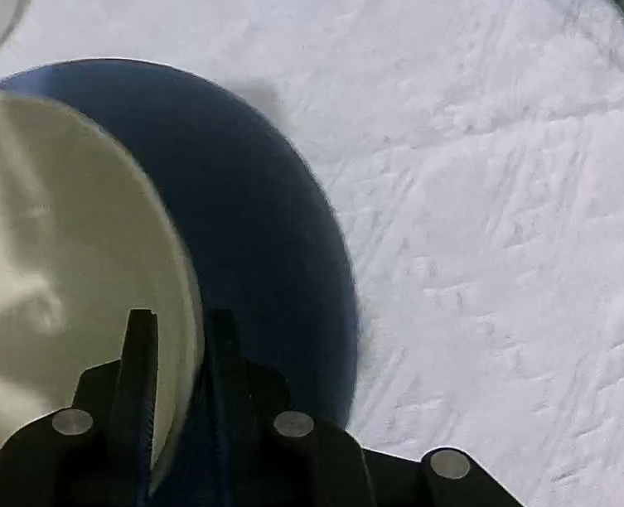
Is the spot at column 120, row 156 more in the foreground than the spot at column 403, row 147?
Yes.
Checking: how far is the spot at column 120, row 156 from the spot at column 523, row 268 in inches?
6.4 inches.
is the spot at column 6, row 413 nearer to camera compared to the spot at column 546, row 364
Yes.
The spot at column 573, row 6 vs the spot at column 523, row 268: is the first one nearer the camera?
No.
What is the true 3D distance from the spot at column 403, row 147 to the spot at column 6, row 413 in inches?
7.6 inches.
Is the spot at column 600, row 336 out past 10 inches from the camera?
No.
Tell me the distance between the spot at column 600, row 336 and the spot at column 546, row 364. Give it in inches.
1.1 inches.
